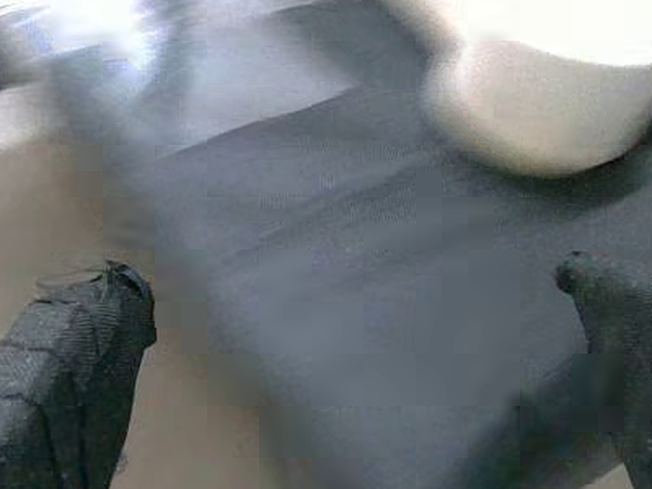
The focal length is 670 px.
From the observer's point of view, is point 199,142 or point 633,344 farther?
point 199,142

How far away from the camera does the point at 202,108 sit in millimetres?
214

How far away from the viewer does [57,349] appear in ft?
0.242

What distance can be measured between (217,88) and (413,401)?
123 mm

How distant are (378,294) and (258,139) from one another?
6.6cm

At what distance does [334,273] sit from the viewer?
17.8 centimetres

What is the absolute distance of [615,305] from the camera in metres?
0.091

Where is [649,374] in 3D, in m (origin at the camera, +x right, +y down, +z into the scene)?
(0.039, 0.016, 0.081)

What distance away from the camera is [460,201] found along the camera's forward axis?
19.7 centimetres

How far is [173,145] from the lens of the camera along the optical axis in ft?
0.668

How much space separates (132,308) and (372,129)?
0.445 feet

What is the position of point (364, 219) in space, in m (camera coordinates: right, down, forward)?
(0.011, -0.007, 0.190)

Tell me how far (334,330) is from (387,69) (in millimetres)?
110

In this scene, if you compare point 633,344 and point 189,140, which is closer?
point 633,344

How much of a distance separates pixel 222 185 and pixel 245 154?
14 mm

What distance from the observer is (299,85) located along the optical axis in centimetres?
22.5

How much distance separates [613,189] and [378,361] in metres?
0.096

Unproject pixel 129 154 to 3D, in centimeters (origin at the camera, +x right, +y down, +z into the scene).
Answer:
(-6.0, -2.8, 20.1)

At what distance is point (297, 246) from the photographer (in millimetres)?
184

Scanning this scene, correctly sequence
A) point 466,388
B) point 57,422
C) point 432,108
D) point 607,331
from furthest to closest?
point 432,108
point 466,388
point 607,331
point 57,422

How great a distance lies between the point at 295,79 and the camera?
0.742 feet

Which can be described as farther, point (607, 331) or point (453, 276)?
point (453, 276)

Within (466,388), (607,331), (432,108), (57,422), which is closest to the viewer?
(57,422)
